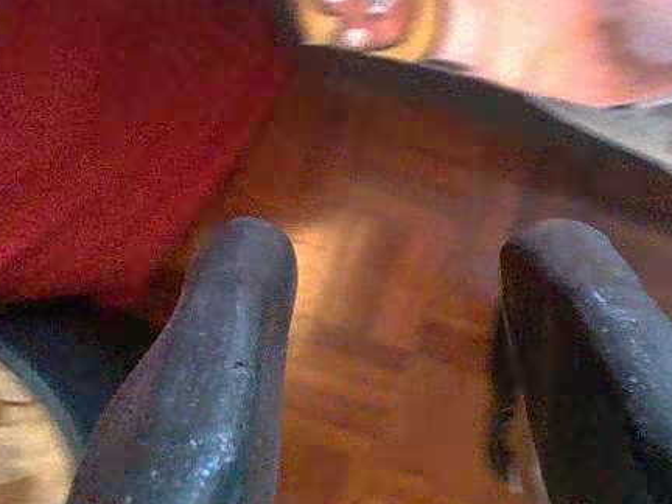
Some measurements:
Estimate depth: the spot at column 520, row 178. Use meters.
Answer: 0.637 m.
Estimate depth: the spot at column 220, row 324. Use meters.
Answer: 0.069 m.
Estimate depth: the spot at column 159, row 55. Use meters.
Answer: 0.471 m.
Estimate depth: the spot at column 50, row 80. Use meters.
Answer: 0.383 m.
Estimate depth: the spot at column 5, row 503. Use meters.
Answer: 0.558 m.
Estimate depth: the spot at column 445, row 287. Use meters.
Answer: 0.651 m.
